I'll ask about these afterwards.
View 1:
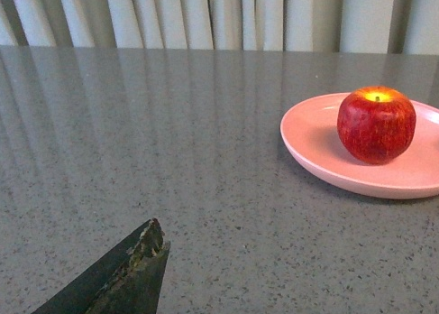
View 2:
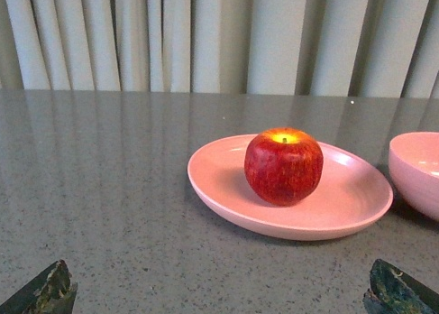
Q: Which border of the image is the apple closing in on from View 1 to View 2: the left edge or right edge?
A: left edge
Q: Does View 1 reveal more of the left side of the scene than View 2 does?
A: yes
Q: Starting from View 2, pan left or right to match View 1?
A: left
